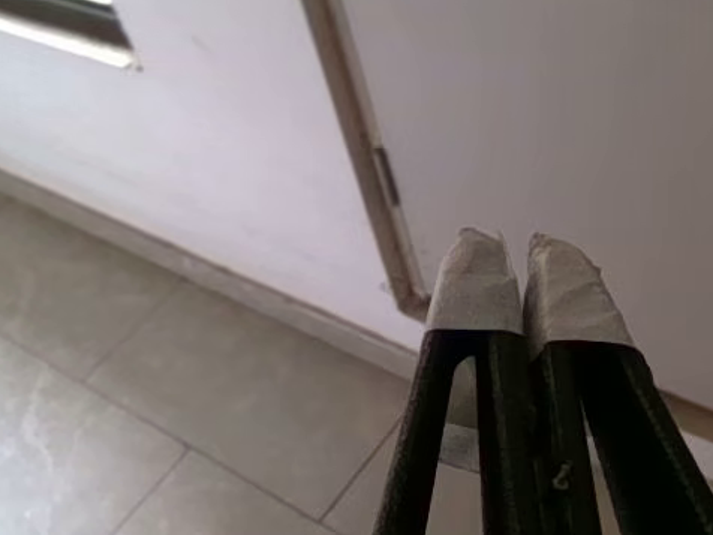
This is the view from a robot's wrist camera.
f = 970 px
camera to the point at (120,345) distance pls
1.913 m
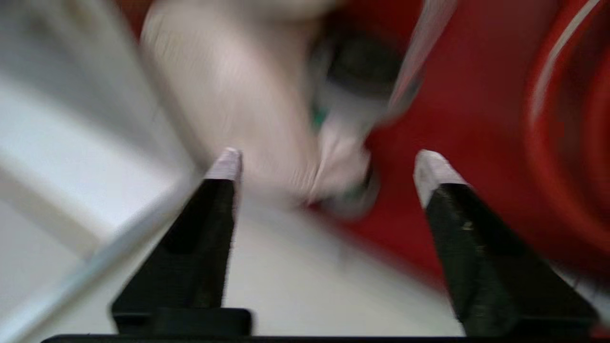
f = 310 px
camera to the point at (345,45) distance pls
0.309 m
